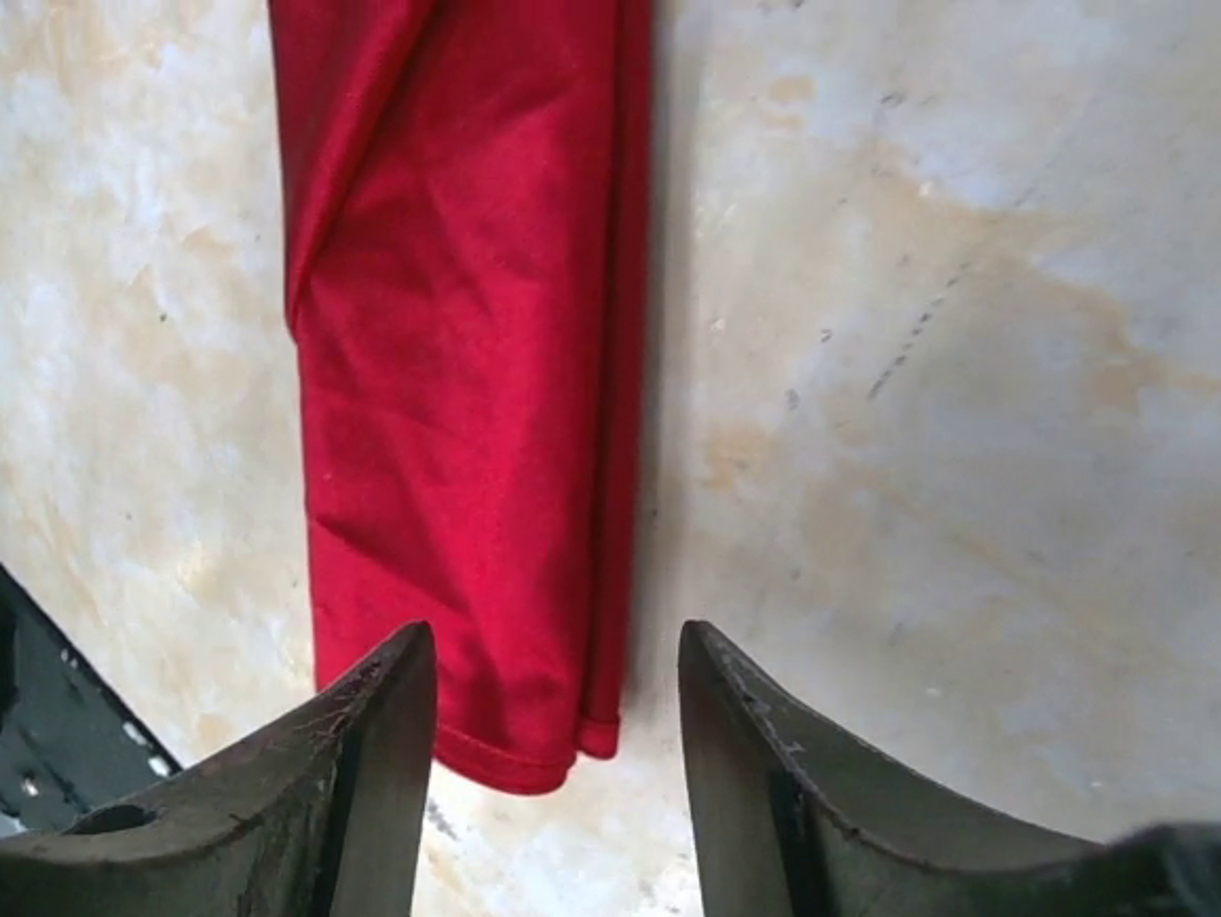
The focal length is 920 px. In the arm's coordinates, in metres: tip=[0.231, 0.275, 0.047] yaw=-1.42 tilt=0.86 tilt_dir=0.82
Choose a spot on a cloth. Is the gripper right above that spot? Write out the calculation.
Cloth: at (459, 104)
Where the gripper would land: (665, 585)
Error right in the picture ≈ -0.031 m
Error up in the picture ≈ 0.087 m
Picture right, in the arm's axes = (cos(yaw), sin(yaw)) = (cos(-1.42), sin(-1.42)) = (0.150, -0.989)
Picture up, in the arm's axes = (-sin(yaw), cos(yaw)) = (0.989, 0.150)
Move = error right × picture right + error up × picture up = -0.031 × (0.150, -0.989) + 0.087 × (0.989, 0.150) = (0.081, 0.044) m
Goal = tip + move = (0.231, 0.275) + (0.081, 0.044) = (0.312, 0.319) m
Distance to move = √(0.081² + 0.044²) = 0.092 m
Lined up (within 0.02 m)? 0.092 ≥ 0.02, so no
